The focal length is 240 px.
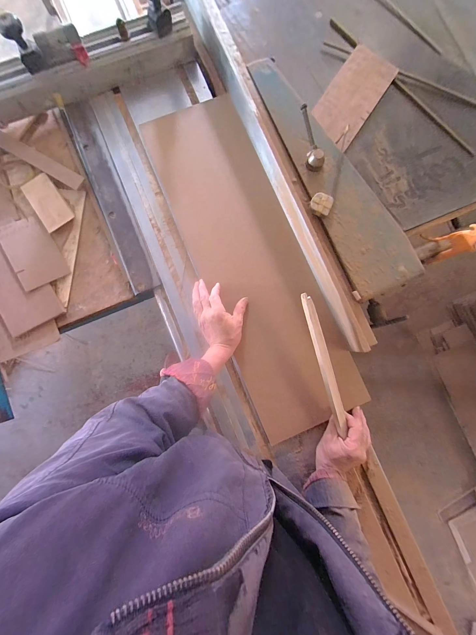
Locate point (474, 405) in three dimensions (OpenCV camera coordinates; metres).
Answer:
(1.323, 0.490, 1.345)

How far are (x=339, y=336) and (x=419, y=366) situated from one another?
3.933 feet

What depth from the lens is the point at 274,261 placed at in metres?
0.55

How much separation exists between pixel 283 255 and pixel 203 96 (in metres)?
0.46

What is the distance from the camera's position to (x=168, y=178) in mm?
578

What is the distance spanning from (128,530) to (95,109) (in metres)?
0.84

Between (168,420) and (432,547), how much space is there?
1970 millimetres

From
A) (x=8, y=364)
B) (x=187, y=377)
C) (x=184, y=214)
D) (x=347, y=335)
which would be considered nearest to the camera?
(x=187, y=377)

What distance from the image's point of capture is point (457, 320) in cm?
138.7

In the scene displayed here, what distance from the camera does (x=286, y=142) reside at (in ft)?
1.81

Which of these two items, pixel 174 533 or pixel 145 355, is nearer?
pixel 174 533

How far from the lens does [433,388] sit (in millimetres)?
1385

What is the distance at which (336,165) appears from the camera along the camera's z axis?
534 mm

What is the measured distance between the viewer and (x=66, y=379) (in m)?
1.34

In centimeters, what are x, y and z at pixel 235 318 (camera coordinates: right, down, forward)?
(-0.4, 0.3, 50.8)

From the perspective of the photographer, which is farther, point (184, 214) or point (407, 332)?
point (407, 332)

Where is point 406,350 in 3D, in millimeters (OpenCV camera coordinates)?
(972, 193, 1384)

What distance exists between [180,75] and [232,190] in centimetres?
34.1

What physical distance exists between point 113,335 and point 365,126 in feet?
4.65

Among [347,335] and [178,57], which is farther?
[178,57]

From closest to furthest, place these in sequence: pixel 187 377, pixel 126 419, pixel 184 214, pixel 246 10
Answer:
1. pixel 126 419
2. pixel 187 377
3. pixel 184 214
4. pixel 246 10

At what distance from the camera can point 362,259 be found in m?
0.52

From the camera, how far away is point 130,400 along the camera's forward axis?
1.179ft
